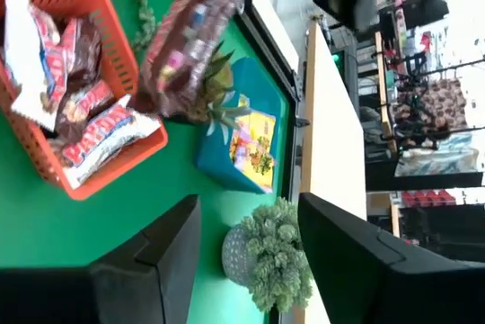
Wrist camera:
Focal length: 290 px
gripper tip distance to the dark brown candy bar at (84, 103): 18 centimetres
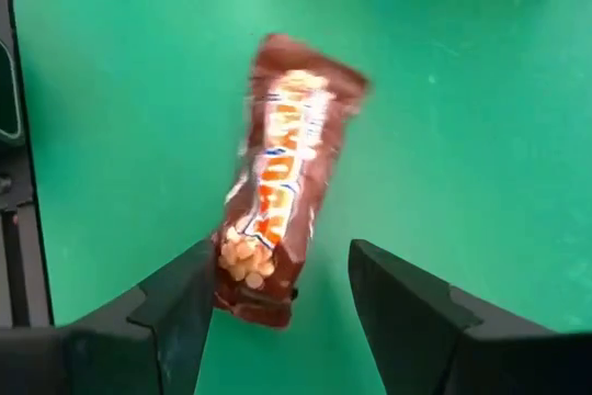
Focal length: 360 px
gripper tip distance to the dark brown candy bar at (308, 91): 5 centimetres
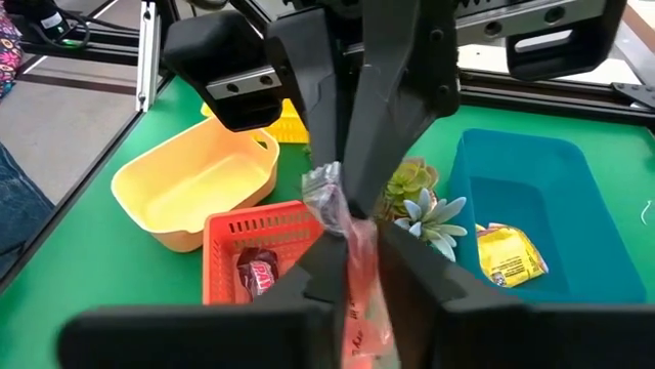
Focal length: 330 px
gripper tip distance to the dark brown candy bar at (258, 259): 22 centimetres
